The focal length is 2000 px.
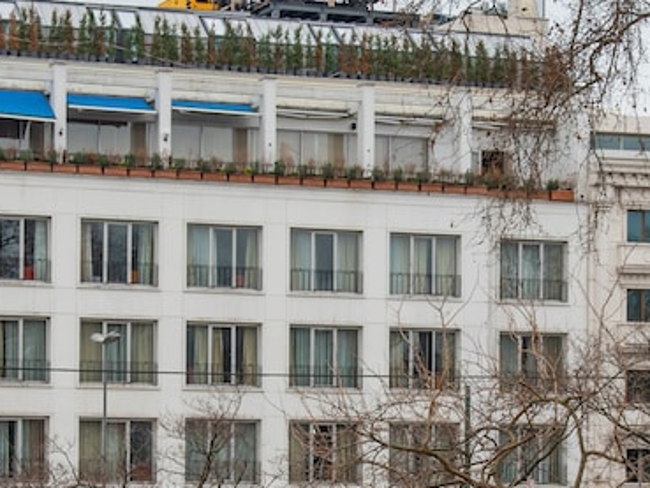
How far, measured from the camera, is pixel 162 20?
2446 inches

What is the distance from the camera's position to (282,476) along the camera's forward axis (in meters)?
56.2

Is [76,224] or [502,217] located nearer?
[502,217]

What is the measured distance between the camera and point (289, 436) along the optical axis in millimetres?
57955

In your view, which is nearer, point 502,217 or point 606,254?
point 502,217

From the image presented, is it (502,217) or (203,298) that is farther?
(203,298)

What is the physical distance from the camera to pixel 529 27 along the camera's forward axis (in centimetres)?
6504

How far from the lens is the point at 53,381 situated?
5648 centimetres

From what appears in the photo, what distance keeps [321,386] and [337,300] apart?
2.69 meters

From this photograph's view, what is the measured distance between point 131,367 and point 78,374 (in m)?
1.59

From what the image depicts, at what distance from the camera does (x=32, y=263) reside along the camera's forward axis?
187ft

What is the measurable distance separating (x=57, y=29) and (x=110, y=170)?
198 inches

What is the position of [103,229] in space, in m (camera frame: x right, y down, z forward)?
(-6.41, -0.41, 57.78)

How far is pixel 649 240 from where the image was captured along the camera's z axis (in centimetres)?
6427

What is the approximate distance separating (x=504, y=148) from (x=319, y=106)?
43987 millimetres

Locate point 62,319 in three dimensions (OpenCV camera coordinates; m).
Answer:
(-7.47, 2.15, 56.81)

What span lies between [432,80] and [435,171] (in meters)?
3.89

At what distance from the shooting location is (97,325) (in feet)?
188

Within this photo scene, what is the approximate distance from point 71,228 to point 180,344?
457cm

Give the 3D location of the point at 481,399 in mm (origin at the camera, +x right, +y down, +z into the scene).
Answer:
(3967, 3922, 50554)

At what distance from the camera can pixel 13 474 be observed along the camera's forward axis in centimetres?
5168
